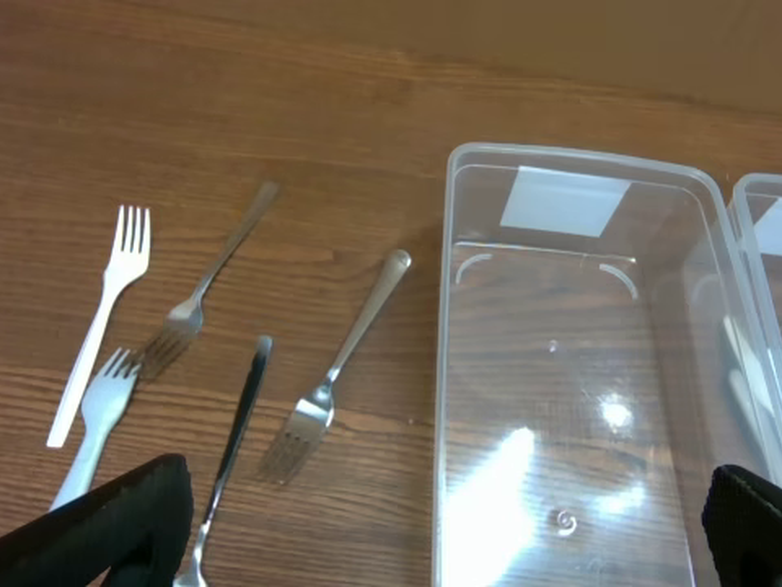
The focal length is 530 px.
**Question:** What's the lateral misalignment of the white plastic fork at column 129, row 258 relative to the jaws?
**Answer:** Something like 23.5 cm to the left.

**Question:** From the tips of the fingers, how far forward along the approach axis is the white plastic fork at column 129, row 258?
**Answer:** 28.4 cm ahead.

